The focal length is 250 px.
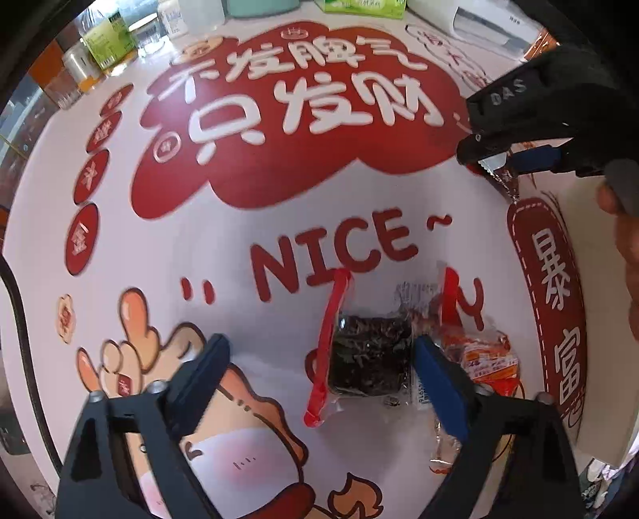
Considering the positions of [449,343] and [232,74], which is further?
[232,74]

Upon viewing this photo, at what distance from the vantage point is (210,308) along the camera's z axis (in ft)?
0.39

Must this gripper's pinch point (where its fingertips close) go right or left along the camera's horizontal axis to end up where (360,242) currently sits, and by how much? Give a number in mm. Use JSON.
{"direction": "right", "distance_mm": 23}

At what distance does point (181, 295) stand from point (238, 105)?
14.6 centimetres

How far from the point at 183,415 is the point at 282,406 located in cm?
6.0

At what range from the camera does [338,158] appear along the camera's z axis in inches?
5.55

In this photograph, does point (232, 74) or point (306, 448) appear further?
point (232, 74)

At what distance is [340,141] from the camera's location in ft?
0.47

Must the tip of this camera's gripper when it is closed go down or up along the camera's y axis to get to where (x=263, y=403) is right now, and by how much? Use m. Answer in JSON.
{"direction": "down", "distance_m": 0.033}

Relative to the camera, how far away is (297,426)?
4.26 inches

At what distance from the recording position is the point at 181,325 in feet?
0.39

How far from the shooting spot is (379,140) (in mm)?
146

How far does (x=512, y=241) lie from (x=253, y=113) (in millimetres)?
209

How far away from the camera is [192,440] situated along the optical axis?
0.10 metres

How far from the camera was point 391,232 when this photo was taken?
0.13 metres

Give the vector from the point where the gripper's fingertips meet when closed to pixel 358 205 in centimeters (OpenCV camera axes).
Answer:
(2.3, -7.1, 0.4)

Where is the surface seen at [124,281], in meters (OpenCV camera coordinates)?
(-0.123, 0.007, 0.121)

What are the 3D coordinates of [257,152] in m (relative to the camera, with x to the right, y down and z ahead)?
(-0.039, -0.075, 0.141)

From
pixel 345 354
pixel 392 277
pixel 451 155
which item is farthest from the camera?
pixel 451 155

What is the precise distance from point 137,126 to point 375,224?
22.6cm

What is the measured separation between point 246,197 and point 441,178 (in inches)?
4.93

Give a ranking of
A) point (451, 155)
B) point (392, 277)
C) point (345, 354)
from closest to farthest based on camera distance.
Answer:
point (345, 354) → point (392, 277) → point (451, 155)

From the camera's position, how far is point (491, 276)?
0.13m

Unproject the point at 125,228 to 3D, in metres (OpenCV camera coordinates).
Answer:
(-0.132, -0.029, 0.129)

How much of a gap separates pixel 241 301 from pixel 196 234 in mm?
49

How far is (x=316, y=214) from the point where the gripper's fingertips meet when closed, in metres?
0.07

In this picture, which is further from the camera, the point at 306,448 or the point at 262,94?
the point at 262,94
